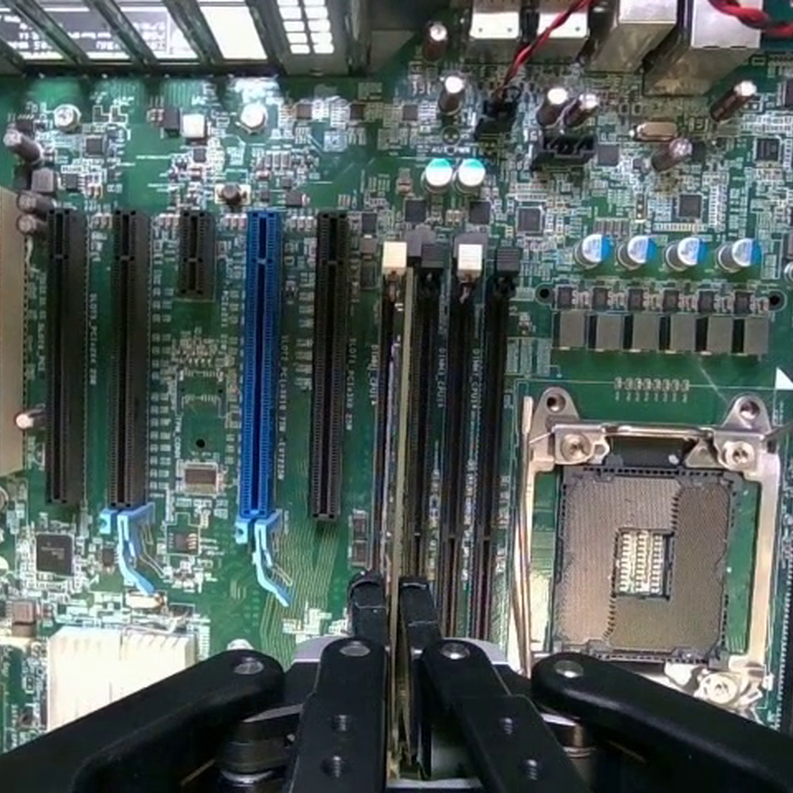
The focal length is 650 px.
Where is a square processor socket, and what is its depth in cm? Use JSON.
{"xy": [638, 593], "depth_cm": 19.5}
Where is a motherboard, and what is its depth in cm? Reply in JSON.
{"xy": [275, 339], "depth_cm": 19.5}
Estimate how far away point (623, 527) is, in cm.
19.3
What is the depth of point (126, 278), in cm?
19.6
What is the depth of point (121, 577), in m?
0.207
